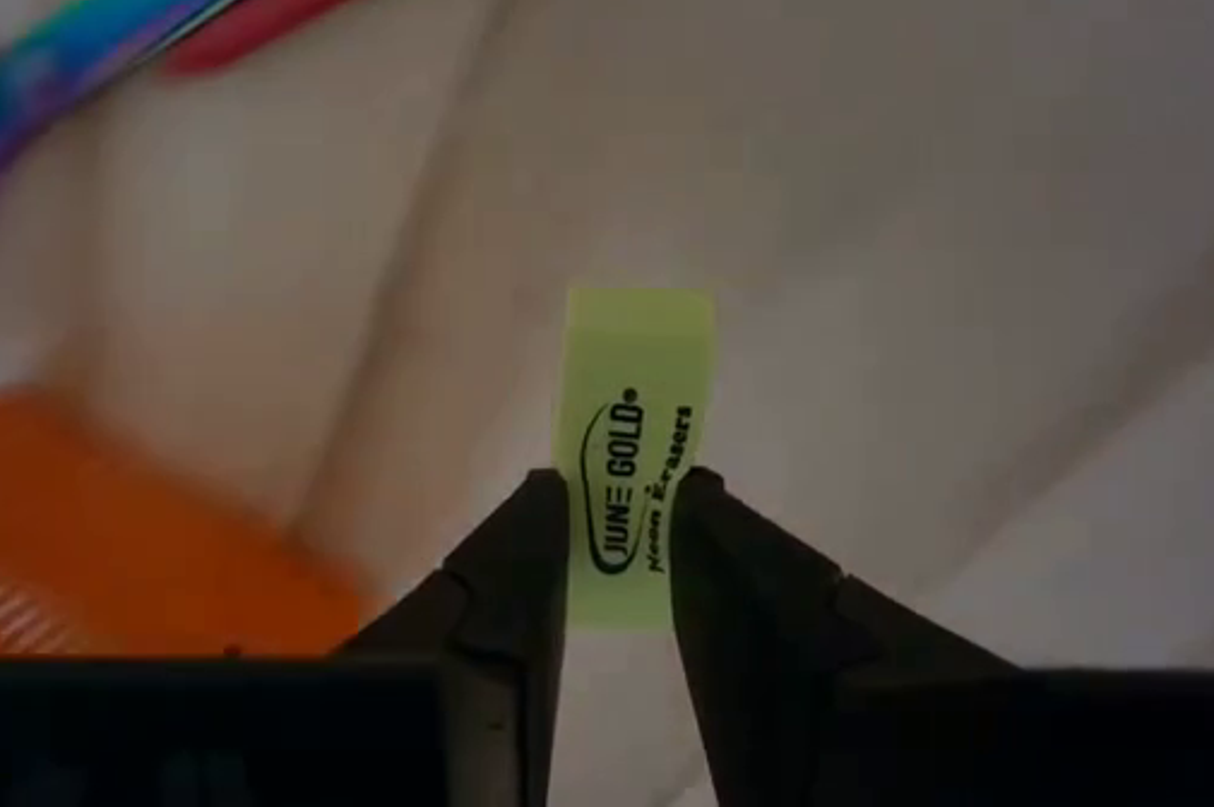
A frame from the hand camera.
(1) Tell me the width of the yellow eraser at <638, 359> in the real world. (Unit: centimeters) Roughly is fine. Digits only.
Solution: 2
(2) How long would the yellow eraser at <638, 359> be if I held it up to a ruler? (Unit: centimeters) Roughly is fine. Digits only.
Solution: 5
